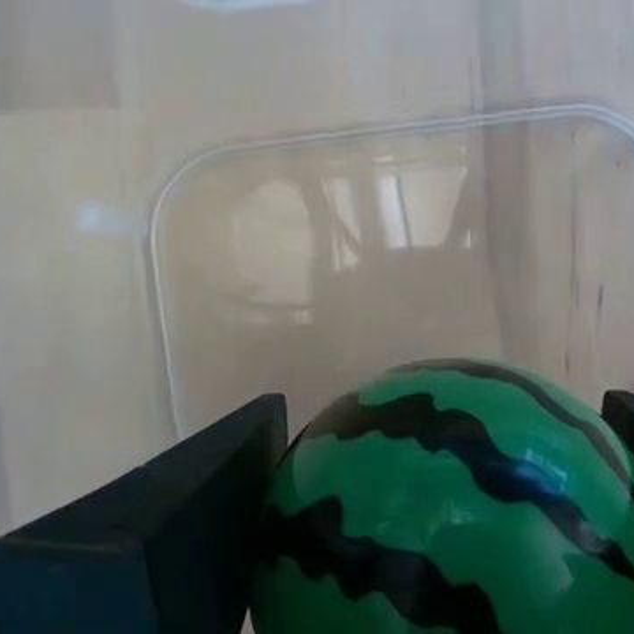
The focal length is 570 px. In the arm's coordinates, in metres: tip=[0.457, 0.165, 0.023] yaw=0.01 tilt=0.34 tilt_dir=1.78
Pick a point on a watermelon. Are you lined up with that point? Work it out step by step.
Watermelon: at (465, 485)
Where the gripper would land: (451, 418)
Offset right in the image ≈ 0.000 m
Offset up in the image ≈ 0.001 m
Image right, in the arm's axes = (cos(yaw), sin(yaw)) = (cos(0.01), sin(0.01)) = (1.000, 0.010)
Image up, in the arm's axes = (-sin(yaw), cos(yaw)) = (-0.010, 1.000)
Move = offset right × image right + offset up × image up = 0.000 × (1.000, 0.010) + 0.001 × (-0.010, 1.000) = (0.000, 0.001) m
Target = tip + move = (0.457, 0.165) + (0.000, 0.001) = (0.457, 0.166) m
Length of the move = √(0.000² + 0.001²) = 0.001 m
Lined up (within 0.02 m)? 0.001 < 0.02, so yes
